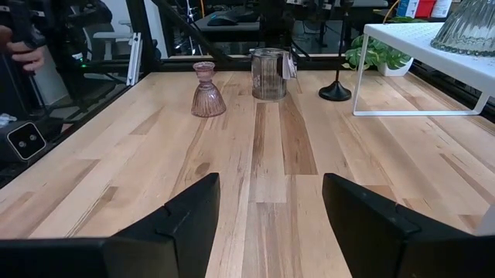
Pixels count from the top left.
<question>Test item: indicate whether the pink holder at (208,91) is located left or right of the gripper.</question>
<answer>left</answer>
<question>Tool tip moves 20 centimeters along its heading. Still short of the pink holder at (208,91) afterwards? Write 1 for yes and 0 for no.</question>
<answer>1</answer>
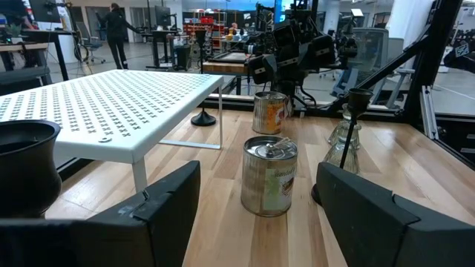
<question>Test item: indicate whether the tin can at (269,176) is located left or right of the gripper.</question>
<answer>right</answer>
<question>Tool tip moves 20 centimeters along its heading. Still short of the tin can at (269,176) afterwards? Write 1 for yes and 0 for no.</question>
<answer>0</answer>
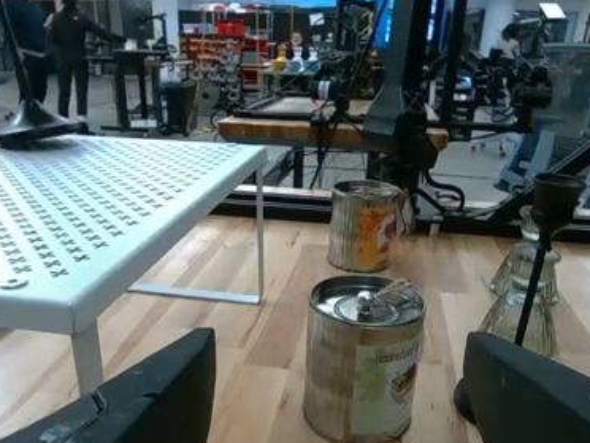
<question>Test item: indicate whether the tin at (367,358) is located left or right of the gripper.</question>
<answer>right</answer>
<question>Tool tip moves 40 centimeters along its heading. Still short of the black candlestick at (555,205) afterwards? Write 1 for yes and 0 for no.</question>
<answer>0</answer>
